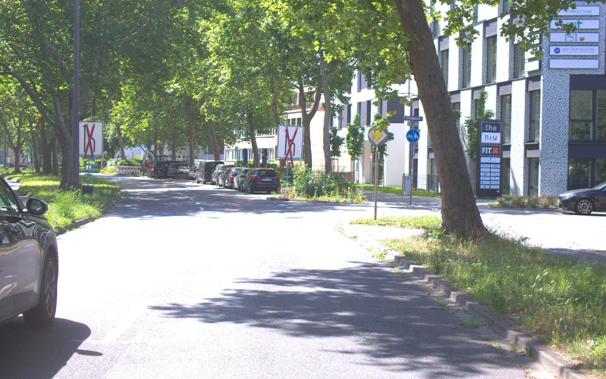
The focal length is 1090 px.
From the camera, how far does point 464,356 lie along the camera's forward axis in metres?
9.10

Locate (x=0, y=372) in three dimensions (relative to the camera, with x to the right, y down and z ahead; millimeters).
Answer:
(-2329, 1398, 8415)

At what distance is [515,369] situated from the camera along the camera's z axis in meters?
8.57

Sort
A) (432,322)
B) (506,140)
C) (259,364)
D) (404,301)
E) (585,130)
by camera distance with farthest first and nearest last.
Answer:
(585,130), (506,140), (404,301), (432,322), (259,364)

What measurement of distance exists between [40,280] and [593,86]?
163ft

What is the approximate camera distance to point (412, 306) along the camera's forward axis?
1255 cm

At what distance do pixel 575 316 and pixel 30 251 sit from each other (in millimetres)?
5147

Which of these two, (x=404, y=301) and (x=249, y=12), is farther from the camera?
(x=249, y=12)

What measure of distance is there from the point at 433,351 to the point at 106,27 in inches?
1578

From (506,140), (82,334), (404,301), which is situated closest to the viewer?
(82,334)

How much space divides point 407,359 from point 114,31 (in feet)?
147

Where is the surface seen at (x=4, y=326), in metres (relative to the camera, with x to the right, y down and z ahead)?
(-2.29, 1.05, 8.39)

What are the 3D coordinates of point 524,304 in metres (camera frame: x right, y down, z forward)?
(2.30, 1.19, 11.37)

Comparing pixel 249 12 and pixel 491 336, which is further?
pixel 249 12

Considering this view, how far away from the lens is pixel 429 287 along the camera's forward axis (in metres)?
14.6

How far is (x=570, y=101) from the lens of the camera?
185 feet

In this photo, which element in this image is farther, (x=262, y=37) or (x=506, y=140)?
(x=262, y=37)

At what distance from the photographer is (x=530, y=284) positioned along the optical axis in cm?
1368

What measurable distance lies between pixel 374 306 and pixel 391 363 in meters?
3.71

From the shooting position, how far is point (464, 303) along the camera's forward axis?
1273 cm

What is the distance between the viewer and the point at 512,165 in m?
62.9

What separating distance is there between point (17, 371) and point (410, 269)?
9.55 meters

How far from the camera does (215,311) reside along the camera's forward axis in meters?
12.1
